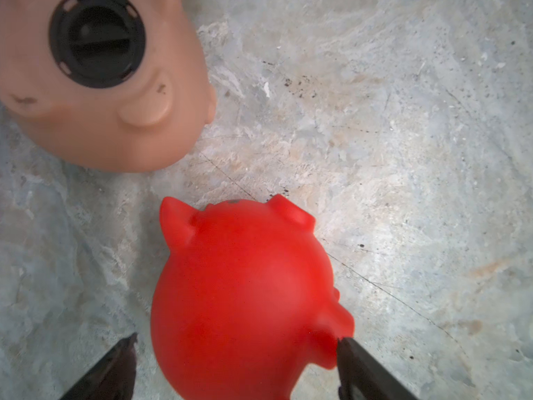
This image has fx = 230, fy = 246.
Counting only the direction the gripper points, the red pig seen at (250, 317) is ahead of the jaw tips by 17 mm.
